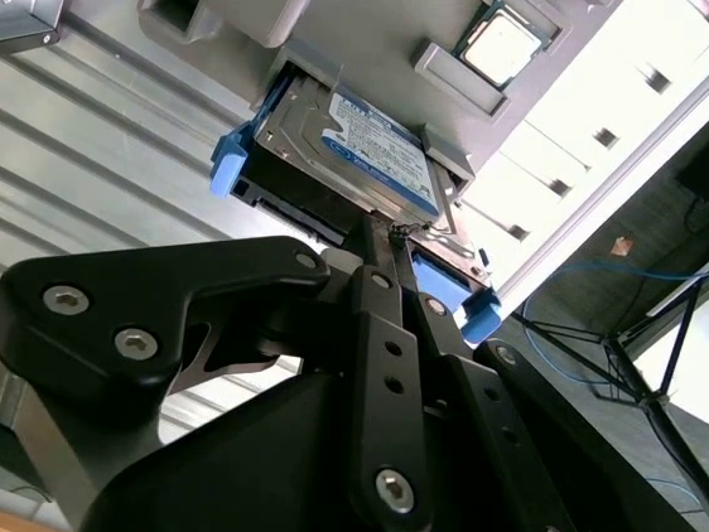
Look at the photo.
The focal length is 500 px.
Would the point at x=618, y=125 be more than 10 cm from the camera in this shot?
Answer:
Yes.
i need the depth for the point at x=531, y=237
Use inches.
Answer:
13.8
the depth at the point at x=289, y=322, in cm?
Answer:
10.8
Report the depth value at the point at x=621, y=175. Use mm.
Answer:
328
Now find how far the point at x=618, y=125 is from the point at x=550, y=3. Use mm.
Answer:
90
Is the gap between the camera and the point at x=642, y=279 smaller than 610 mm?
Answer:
No.
